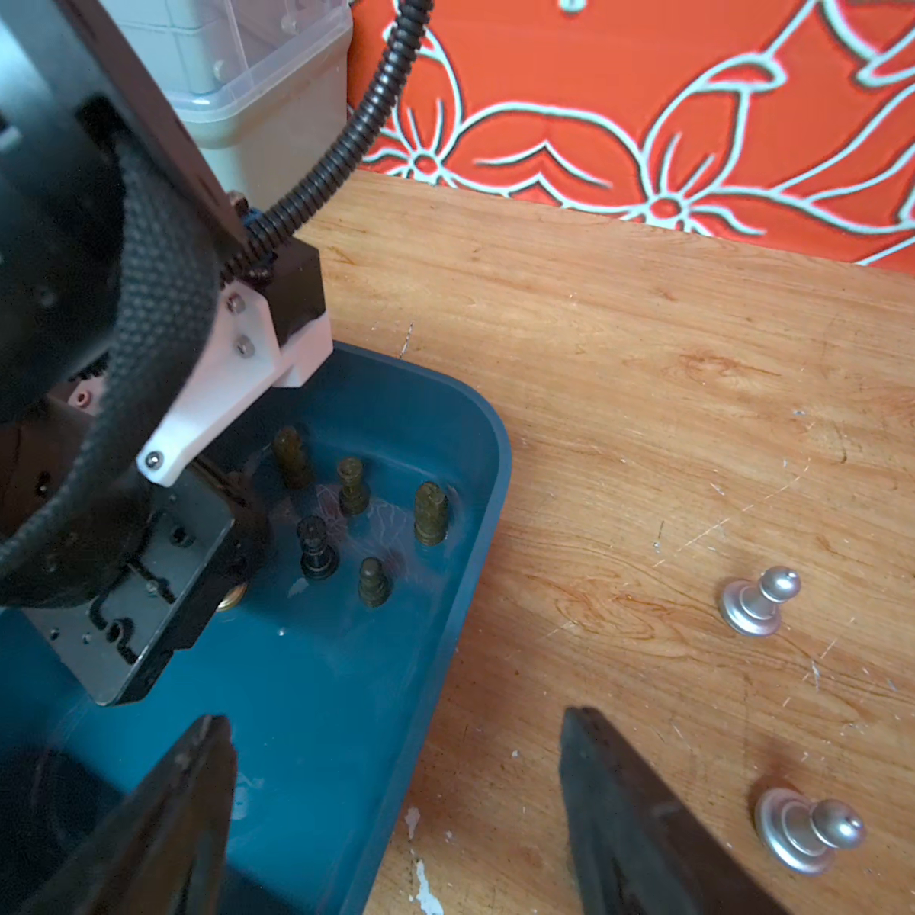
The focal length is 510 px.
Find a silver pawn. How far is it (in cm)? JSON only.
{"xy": [749, 601], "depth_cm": 23.9}
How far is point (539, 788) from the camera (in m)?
0.21
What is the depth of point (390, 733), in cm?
22.4
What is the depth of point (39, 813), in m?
0.21
